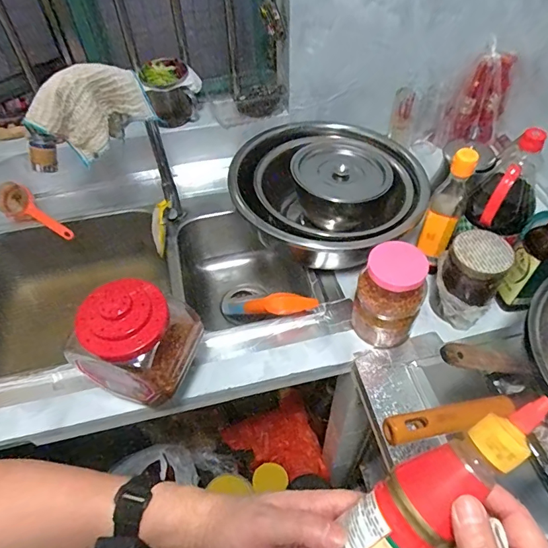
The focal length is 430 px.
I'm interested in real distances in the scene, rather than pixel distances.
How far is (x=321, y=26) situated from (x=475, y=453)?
843mm

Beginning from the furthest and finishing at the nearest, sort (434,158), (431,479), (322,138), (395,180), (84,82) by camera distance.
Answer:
(434,158)
(322,138)
(395,180)
(84,82)
(431,479)

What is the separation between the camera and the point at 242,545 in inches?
11.41

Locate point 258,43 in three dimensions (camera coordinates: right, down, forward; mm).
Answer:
(-34, -500, 969)

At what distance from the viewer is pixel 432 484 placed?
0.862 feet

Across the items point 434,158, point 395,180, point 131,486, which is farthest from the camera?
point 434,158

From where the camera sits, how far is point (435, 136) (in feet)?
3.489

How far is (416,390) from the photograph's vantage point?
0.699m

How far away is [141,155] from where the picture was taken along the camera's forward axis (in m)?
1.003

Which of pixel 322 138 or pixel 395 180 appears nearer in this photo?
pixel 395 180

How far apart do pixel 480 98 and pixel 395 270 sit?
56.8cm

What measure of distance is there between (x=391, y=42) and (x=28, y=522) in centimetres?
97.6

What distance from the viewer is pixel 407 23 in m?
0.879

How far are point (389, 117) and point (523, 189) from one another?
1.479ft

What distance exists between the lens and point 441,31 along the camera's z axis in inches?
35.43

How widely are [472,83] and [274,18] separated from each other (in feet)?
1.489

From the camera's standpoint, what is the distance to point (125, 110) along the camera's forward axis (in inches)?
29.80

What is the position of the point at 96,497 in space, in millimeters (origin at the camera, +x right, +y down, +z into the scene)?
(-140, 176, 337)

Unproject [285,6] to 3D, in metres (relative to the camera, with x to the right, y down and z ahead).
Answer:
(0.022, -0.485, 0.812)

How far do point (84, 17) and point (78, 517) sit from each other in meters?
1.021

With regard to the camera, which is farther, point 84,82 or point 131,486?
point 84,82

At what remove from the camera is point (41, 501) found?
0.339m

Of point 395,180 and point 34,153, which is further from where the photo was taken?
point 395,180
